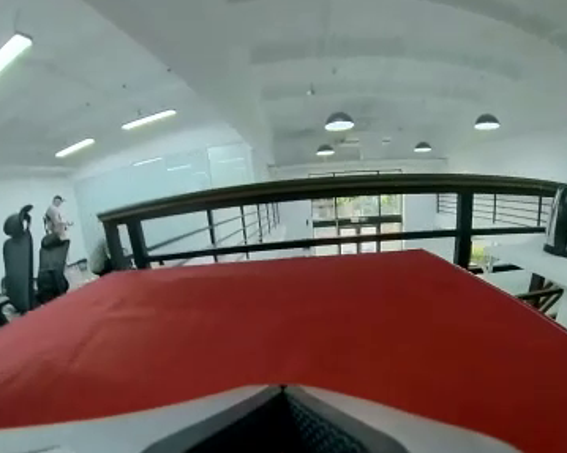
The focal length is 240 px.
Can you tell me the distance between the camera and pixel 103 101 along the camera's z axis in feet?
13.79

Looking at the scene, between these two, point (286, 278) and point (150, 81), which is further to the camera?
point (150, 81)

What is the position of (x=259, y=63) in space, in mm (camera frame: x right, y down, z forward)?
(-422, -2978, 4065)

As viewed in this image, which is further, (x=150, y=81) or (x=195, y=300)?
(x=150, y=81)

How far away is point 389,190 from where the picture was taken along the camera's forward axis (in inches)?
33.77

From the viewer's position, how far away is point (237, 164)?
17.992 feet

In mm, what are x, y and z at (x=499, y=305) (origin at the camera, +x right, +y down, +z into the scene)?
(390, 125, 325)

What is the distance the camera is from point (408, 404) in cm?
18.1

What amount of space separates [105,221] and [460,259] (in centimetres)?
158.1

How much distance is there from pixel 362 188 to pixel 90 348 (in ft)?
2.97

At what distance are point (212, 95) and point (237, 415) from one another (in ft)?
10.51

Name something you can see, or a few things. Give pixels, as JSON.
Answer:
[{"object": "tablecloth", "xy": [327, 327]}]

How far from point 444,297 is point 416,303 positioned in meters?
0.07

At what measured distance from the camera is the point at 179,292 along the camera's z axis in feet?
1.90

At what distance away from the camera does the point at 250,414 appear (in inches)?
2.97

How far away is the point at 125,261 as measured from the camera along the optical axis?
1030mm

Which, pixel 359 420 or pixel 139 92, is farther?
pixel 139 92

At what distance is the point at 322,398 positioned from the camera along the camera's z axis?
0.09 meters
